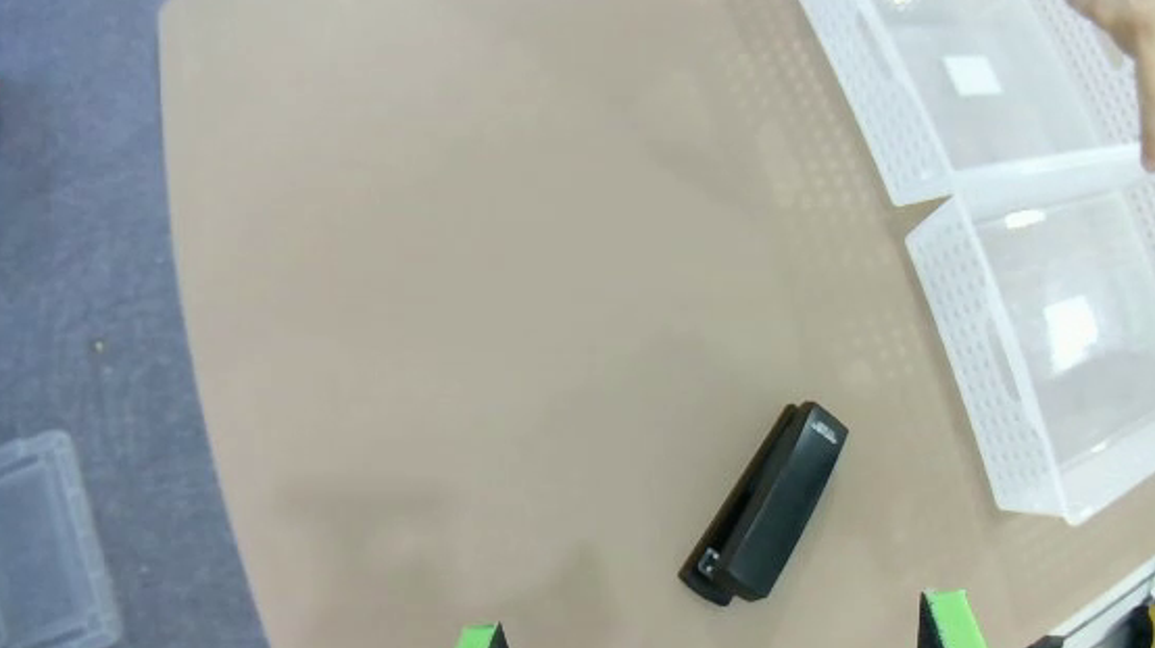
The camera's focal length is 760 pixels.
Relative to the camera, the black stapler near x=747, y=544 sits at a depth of 37 centimeters.
